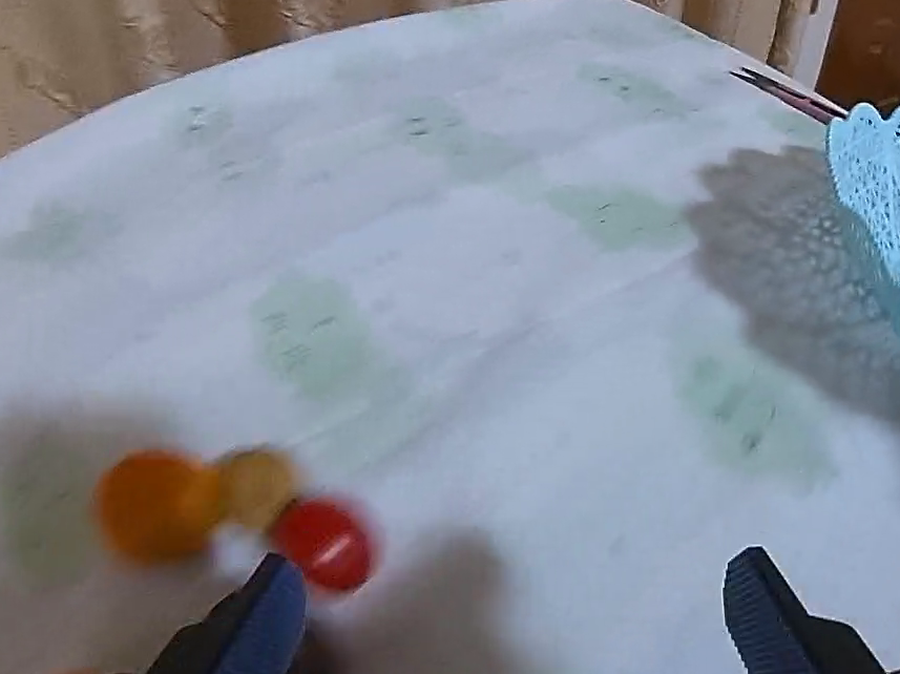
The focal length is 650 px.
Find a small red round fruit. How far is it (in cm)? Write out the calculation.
Pixel: (319, 534)
Edges: (289, 506), (365, 580)
Size in the image = sqrt((365 - 289)**2 + (580 - 506)**2) = 106 px
Real size ~ 3.0 cm
Depth = focal length * real size / size in the image = 650 * 3.0 / 106 = 18.4 cm
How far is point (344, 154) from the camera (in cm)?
32.5
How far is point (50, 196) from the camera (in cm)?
31.0
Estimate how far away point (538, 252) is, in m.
0.276
